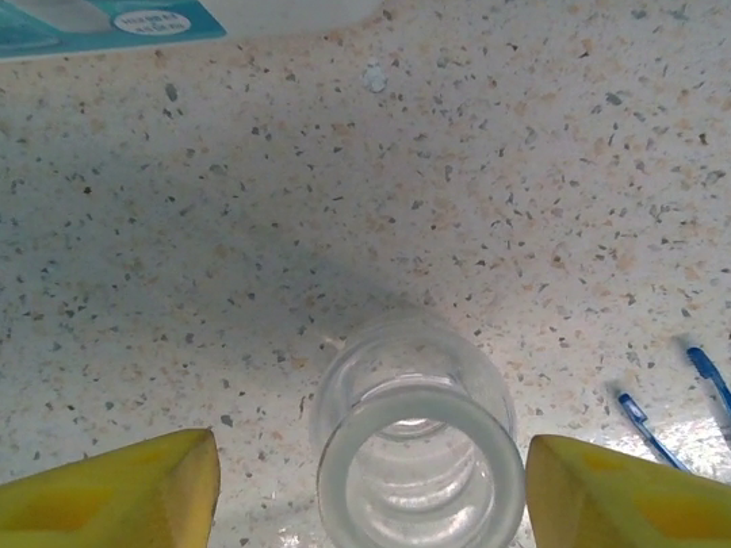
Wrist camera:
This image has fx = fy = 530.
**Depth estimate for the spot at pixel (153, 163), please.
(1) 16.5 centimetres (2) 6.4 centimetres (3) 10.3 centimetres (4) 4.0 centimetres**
1

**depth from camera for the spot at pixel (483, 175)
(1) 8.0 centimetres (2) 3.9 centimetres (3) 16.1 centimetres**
3

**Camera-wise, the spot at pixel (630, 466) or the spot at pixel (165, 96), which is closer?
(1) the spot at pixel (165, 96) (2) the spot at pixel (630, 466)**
2

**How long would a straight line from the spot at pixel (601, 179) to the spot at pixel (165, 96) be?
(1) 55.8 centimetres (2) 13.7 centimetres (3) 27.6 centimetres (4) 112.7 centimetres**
2

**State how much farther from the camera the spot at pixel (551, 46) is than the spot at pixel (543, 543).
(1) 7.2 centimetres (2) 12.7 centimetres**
1

